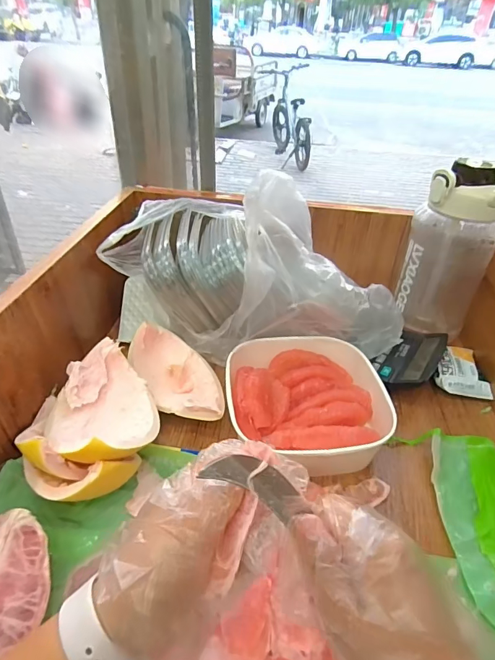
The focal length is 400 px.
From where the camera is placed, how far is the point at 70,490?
312 millimetres

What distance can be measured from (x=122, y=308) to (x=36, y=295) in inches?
6.80

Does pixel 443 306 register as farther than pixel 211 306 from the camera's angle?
Yes

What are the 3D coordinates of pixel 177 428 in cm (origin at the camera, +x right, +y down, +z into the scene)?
(-7.6, 10.7, 43.9)

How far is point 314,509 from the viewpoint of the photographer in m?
0.227

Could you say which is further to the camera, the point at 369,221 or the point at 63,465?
the point at 369,221

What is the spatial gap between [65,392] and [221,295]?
0.199 meters

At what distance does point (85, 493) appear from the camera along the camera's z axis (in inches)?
12.36

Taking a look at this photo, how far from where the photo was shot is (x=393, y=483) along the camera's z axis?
40.2cm

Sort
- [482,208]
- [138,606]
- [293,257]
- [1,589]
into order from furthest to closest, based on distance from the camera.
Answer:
[482,208] > [293,257] > [1,589] > [138,606]

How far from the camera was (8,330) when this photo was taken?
354mm

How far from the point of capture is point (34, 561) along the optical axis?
0.946 feet

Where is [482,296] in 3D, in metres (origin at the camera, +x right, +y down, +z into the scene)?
(0.317, -0.046, 0.545)

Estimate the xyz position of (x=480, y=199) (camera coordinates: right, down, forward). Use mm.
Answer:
(262, -147, 453)

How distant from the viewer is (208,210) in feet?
1.771

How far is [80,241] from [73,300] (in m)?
0.069

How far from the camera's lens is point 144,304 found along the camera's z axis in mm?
559

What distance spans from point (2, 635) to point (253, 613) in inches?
6.24

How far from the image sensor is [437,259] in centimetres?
52.6

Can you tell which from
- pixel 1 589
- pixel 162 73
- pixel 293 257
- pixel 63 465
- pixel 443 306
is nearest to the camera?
pixel 1 589

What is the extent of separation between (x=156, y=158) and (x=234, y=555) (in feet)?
2.023

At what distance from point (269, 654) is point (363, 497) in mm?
169

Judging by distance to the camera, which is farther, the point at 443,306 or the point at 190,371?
the point at 443,306
